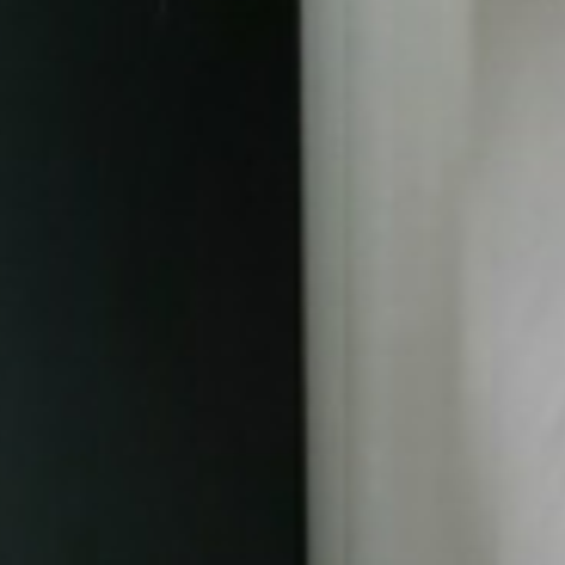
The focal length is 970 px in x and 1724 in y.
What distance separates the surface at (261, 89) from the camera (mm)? 141
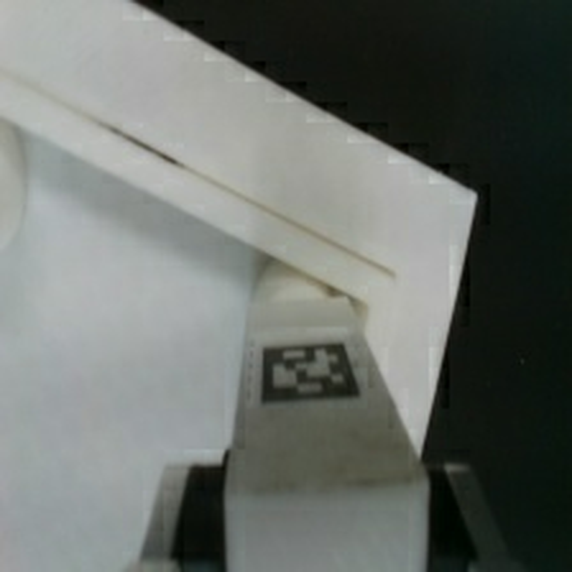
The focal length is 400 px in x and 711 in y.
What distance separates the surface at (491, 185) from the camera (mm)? 154
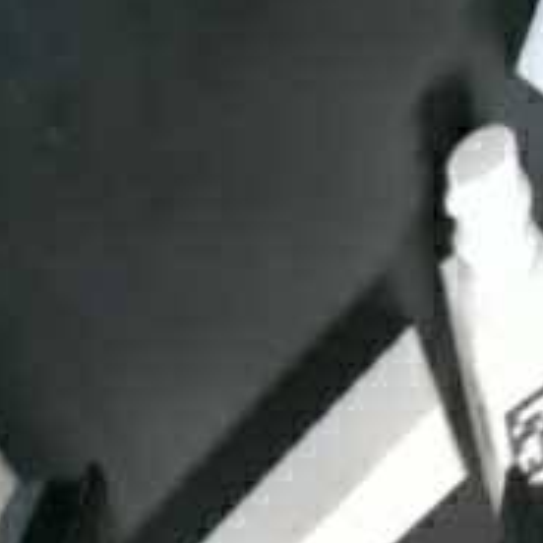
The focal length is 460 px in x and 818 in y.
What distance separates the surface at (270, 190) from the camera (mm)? 167
